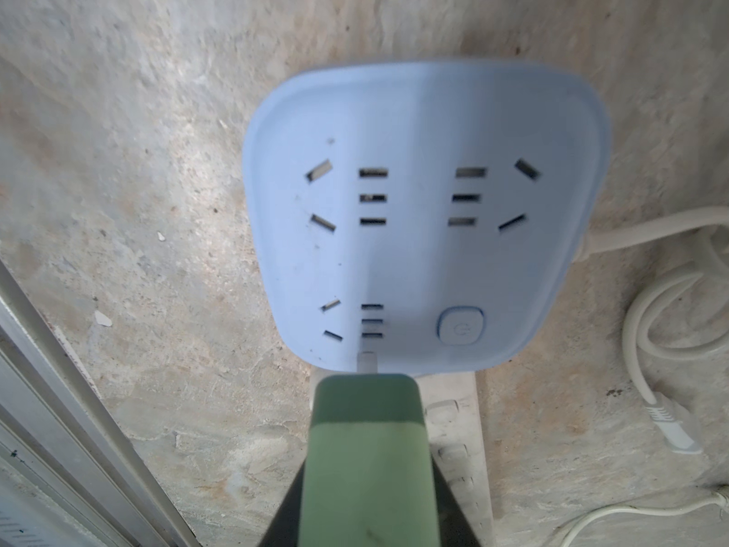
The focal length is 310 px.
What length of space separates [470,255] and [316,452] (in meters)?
0.067

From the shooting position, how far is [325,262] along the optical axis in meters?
0.097

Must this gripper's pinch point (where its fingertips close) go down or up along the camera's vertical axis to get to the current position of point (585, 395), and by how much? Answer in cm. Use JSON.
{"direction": "down", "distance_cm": 2.2}

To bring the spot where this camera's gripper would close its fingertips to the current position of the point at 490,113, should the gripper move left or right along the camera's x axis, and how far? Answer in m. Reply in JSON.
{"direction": "right", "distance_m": 0.031}

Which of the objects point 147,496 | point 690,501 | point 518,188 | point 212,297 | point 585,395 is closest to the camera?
point 518,188

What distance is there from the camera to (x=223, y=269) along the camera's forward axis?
0.132 metres

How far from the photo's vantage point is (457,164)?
0.082 m

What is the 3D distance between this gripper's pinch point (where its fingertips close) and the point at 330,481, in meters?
0.039

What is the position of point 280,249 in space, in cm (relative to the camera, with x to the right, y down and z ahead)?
(-2.6, -0.7, 9.6)

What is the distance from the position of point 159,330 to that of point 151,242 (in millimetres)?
46

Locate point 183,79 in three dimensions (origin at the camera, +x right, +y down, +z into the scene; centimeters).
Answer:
(-5.6, -5.5, 9.7)

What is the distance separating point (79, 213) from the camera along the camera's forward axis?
0.115m

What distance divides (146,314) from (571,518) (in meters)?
0.452

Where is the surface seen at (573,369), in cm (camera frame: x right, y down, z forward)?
(13.0, 5.6, 18.8)

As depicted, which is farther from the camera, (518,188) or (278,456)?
(278,456)

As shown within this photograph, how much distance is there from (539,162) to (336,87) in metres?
0.056

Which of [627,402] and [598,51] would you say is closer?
[598,51]

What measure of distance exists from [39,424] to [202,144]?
188 mm

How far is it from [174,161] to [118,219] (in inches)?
1.30

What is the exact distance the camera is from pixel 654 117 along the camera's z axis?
0.116 m

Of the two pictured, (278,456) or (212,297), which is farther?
(278,456)

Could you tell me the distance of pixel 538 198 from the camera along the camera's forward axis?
8.7 cm

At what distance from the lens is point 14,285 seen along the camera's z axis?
12.8 cm

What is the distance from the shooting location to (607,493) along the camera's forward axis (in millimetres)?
302

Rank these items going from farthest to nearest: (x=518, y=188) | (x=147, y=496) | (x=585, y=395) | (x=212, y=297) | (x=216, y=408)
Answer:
1. (x=147, y=496)
2. (x=585, y=395)
3. (x=216, y=408)
4. (x=212, y=297)
5. (x=518, y=188)

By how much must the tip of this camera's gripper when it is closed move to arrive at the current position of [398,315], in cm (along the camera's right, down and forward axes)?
(1.1, -4.2, 1.4)

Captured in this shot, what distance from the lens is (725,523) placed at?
390 mm
